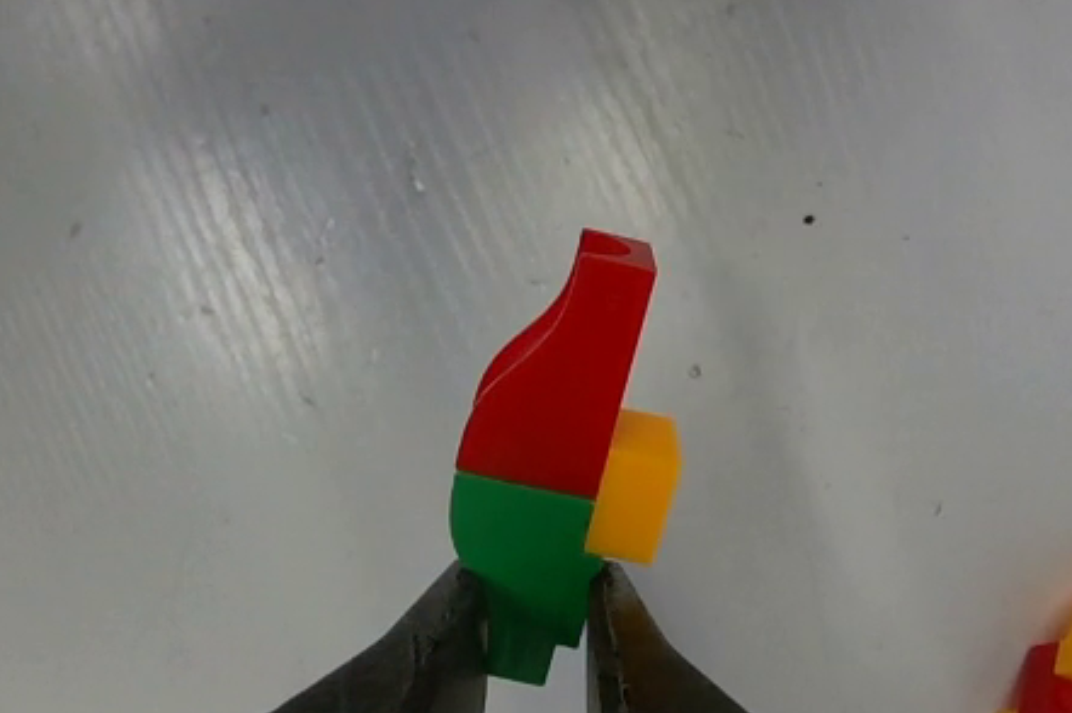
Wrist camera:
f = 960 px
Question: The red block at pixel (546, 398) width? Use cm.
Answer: 1.6 centimeters

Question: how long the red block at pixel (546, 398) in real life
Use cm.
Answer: 3.4 centimeters

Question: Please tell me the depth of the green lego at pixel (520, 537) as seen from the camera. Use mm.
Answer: 127 millimeters

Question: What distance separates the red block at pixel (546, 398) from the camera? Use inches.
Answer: 4.9 inches

